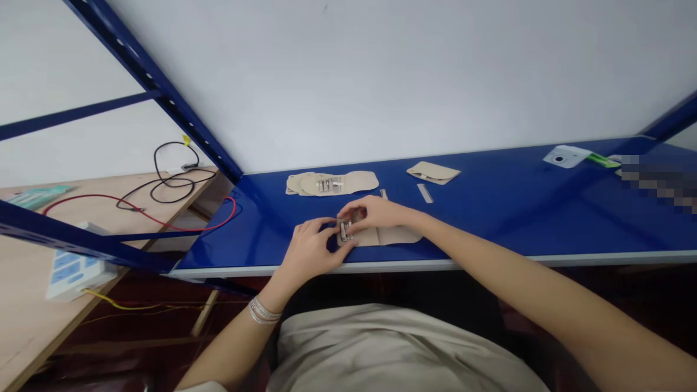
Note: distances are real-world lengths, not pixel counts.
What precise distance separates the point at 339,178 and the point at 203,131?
0.384 m

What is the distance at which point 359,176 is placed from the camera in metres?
0.496

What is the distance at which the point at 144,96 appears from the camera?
34.7 centimetres

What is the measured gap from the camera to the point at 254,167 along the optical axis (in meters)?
0.583

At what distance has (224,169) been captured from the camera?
1.748 ft

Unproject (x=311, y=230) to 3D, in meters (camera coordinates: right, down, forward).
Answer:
(-0.061, 0.076, 0.298)

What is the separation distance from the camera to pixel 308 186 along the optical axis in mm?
463

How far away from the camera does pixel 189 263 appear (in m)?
0.385

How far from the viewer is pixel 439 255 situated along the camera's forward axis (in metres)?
0.319

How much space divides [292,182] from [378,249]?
30.7 cm

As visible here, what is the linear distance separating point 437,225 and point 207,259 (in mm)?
515

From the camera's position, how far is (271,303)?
248mm

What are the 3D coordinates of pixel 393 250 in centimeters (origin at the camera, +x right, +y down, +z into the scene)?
(7.7, 12.6, 32.3)

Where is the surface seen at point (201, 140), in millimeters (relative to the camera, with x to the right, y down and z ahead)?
(-386, -195, 461)

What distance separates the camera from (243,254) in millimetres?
517
